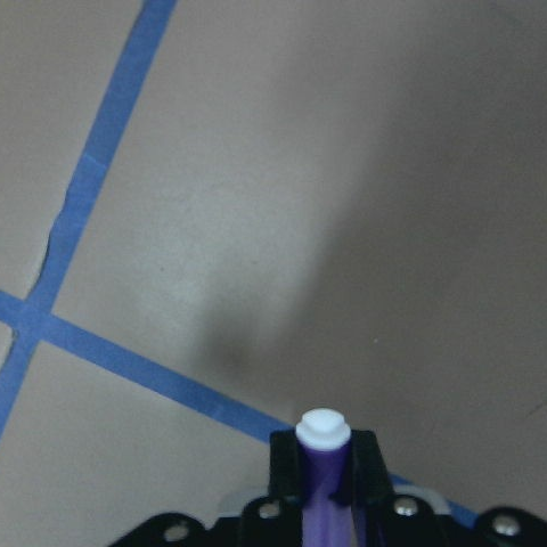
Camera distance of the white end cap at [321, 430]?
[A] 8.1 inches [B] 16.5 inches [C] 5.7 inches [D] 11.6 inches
[C]
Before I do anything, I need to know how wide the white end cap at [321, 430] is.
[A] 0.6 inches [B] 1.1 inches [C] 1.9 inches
[A]
